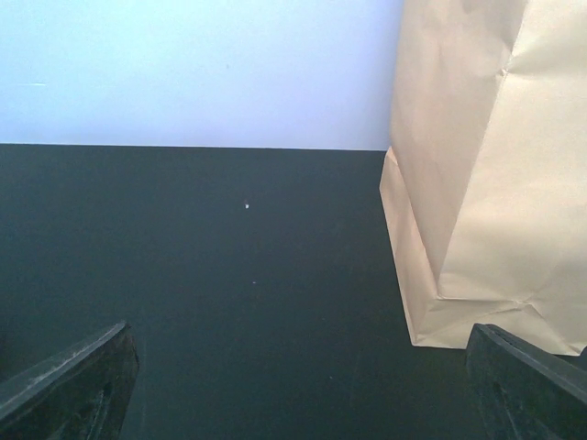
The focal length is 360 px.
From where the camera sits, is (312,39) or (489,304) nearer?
(489,304)

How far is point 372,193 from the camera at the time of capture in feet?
1.325

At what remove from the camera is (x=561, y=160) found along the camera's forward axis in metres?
0.159

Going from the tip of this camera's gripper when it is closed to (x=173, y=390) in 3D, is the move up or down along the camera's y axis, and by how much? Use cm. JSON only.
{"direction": "down", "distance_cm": 7.1}

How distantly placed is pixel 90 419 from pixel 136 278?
23.1 centimetres

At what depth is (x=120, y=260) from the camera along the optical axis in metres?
0.311

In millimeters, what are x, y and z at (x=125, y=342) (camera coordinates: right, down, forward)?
(-42, 31, 91)

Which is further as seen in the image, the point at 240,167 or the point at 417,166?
the point at 240,167

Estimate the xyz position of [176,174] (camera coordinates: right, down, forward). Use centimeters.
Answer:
(-13.7, -5.6, 43.3)

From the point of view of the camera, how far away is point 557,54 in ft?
0.440

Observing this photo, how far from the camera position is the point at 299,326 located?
25.9 cm

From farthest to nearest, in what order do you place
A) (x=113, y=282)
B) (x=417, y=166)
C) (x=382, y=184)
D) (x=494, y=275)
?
1. (x=382, y=184)
2. (x=113, y=282)
3. (x=417, y=166)
4. (x=494, y=275)

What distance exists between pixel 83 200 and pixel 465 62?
1.246 feet

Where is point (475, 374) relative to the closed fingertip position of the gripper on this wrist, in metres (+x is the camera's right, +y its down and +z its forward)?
(0.045, 0.006, -0.005)

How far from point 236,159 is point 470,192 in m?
0.337

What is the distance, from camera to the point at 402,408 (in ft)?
0.697

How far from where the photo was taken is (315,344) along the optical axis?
248 mm

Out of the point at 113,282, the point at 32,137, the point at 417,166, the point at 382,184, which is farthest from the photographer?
the point at 32,137

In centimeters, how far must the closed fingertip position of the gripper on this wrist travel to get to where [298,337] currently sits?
16.4

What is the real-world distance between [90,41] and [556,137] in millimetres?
476

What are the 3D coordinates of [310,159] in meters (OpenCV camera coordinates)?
(0.027, -0.081, 0.468)

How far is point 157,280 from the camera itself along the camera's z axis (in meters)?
0.294

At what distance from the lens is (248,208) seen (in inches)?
14.85

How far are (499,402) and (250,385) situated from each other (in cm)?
17.1

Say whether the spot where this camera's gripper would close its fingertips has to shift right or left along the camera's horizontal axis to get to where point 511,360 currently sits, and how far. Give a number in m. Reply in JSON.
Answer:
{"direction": "right", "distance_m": 0.044}

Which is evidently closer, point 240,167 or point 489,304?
point 489,304

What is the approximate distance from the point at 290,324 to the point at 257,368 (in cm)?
4.1
